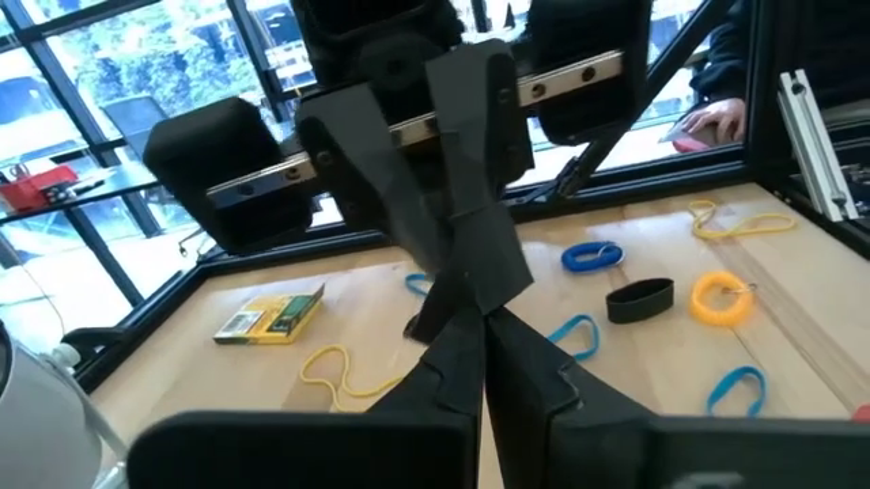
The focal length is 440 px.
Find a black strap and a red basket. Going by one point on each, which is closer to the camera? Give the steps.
Black strap: pixel (642, 299), depth: about 33.9 cm
Red basket: pixel (22, 196), depth: about 209.4 cm
Compare the depths: 33.9 < 209.4
Closer: black strap
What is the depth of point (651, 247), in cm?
42.6
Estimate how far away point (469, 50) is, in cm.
14.5
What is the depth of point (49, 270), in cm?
340.4
